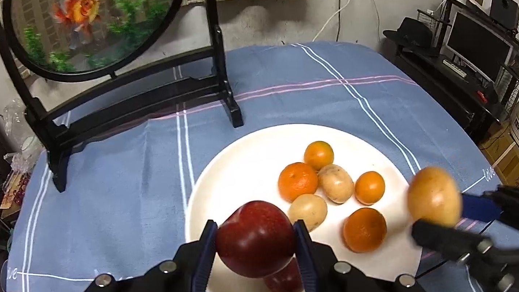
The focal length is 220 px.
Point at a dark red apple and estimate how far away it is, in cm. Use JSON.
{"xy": [256, 237], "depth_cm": 9.9}
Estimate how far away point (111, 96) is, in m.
0.412
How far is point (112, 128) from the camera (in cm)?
35.9
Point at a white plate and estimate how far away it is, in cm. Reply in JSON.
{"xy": [240, 163], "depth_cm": 27.0}
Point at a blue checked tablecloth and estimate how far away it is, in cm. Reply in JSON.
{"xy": [116, 192], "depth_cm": 26.9}
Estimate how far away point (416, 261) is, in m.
0.168
